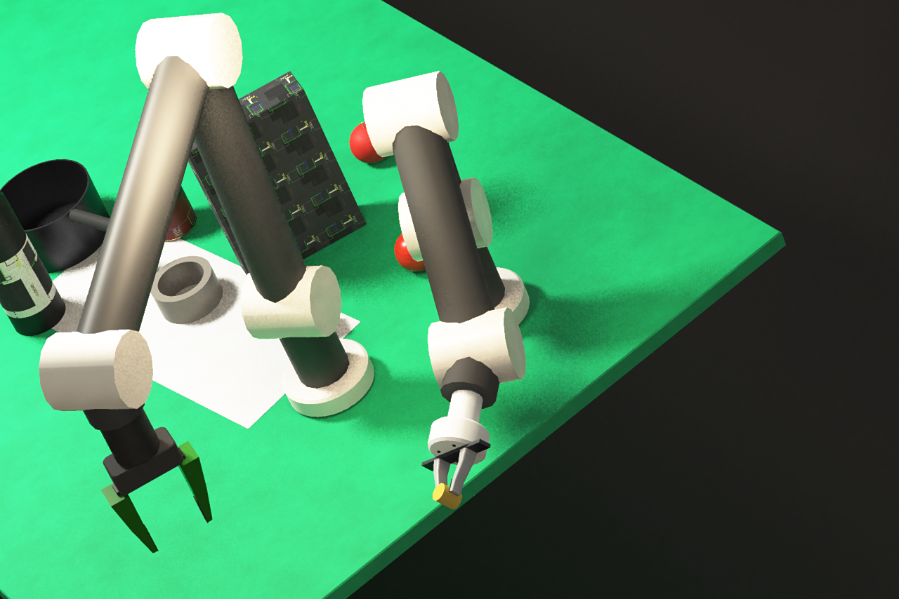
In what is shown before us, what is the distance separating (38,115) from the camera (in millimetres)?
5607

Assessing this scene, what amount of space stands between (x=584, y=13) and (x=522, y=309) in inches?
71.17

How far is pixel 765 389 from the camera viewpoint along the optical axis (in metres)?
5.575

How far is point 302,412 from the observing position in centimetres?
481.5

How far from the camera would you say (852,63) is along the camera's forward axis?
6128 millimetres

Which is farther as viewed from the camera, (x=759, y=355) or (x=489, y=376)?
(x=759, y=355)

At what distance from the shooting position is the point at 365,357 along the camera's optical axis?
15.804 feet

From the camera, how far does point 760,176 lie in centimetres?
598.0

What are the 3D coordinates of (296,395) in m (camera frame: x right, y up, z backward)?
(-0.222, -0.140, -4.803)

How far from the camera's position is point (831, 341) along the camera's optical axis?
560.7 cm

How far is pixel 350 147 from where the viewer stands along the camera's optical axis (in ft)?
17.029

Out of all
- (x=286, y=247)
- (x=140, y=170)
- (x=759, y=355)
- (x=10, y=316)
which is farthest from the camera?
(x=759, y=355)

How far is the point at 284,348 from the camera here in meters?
4.773

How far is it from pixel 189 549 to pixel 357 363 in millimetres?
372

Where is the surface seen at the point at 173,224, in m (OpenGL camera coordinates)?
(-0.434, 0.119, -5.204)

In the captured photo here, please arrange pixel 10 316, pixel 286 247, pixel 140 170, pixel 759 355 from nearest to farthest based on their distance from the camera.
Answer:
pixel 140 170, pixel 286 247, pixel 10 316, pixel 759 355

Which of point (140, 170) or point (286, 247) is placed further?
point (286, 247)

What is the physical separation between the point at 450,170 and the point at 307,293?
0.273 m

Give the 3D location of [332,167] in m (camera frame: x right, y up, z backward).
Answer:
(-0.178, 0.200, -5.016)

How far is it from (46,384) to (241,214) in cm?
50.2

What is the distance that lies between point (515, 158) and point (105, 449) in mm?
778

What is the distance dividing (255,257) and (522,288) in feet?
1.368
